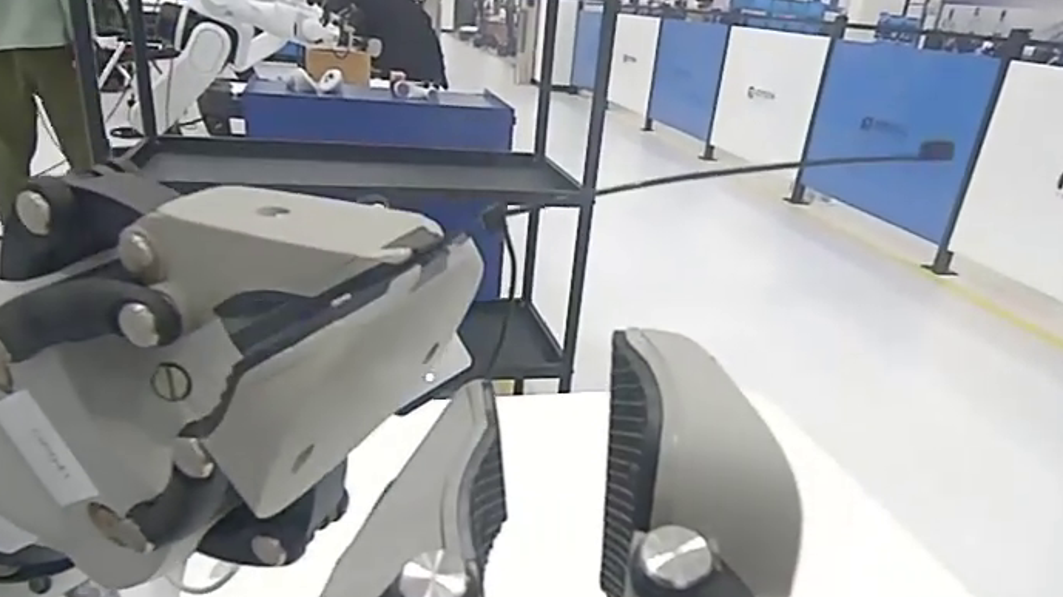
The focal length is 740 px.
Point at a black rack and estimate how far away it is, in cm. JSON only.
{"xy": [509, 340], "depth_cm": 146.1}
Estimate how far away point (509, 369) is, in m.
1.38
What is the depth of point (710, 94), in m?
5.34
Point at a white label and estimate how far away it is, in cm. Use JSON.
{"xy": [50, 458], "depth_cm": 14.8}
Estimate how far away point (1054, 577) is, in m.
1.81
